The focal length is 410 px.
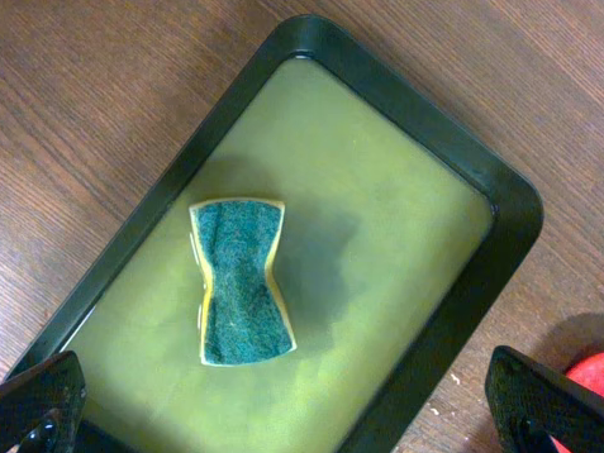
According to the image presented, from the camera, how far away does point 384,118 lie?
0.876ft

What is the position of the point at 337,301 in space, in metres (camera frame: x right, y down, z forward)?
(0.022, 0.047, 0.260)

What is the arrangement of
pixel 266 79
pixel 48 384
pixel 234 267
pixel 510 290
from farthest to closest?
pixel 510 290 → pixel 266 79 → pixel 234 267 → pixel 48 384

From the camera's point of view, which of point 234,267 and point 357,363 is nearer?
point 234,267

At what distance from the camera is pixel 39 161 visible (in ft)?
0.78

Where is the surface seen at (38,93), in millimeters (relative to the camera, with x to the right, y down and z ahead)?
(-158, -80, 239)

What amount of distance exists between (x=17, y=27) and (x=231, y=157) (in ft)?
0.49

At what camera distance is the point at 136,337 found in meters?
0.24

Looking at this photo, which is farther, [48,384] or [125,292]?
[125,292]

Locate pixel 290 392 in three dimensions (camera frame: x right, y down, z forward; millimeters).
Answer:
(-7, 104, 255)

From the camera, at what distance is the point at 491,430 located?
0.912 feet

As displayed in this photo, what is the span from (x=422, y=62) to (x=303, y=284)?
0.546 ft

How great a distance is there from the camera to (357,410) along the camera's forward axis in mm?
261

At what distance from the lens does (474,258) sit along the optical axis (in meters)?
0.27

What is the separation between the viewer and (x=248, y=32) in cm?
25.9

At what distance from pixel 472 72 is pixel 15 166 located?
11.68 inches

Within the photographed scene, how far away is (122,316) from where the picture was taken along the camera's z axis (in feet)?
0.78

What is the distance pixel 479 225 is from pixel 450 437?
14.1 cm

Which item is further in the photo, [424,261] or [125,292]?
[424,261]

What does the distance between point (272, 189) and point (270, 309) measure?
7.4 cm

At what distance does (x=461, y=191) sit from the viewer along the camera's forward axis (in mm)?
273

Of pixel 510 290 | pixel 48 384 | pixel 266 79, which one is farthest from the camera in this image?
pixel 510 290

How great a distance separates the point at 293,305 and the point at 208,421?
87 mm
